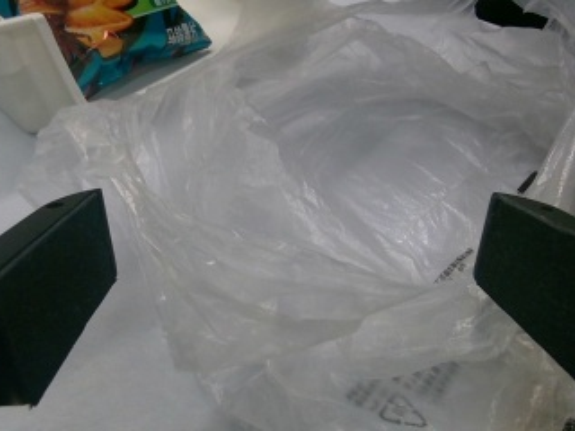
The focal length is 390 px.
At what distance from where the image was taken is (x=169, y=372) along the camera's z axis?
6.24 inches

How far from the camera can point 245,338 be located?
17.0 centimetres

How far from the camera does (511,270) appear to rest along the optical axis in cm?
8.8

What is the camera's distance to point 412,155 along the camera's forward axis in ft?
0.907

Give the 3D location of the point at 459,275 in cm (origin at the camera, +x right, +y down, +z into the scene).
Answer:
(8.9, 3.2, 20.8)

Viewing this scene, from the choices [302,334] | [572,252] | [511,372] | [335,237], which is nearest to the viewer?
[572,252]

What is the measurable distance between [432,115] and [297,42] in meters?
0.124

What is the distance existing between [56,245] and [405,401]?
0.473 feet

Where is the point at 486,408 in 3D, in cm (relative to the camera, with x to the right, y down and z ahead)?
(8.0, 7.8, 16.1)

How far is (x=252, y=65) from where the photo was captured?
30.2 cm

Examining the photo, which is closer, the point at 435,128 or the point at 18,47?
the point at 18,47

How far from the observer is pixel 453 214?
0.788 feet

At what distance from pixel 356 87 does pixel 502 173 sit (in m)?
0.130

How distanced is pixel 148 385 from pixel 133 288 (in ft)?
0.158

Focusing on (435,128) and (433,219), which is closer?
(433,219)

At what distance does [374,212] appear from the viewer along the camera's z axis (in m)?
0.234

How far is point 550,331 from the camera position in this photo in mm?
79

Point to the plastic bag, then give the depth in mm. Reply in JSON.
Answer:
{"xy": [318, 180], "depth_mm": 248}
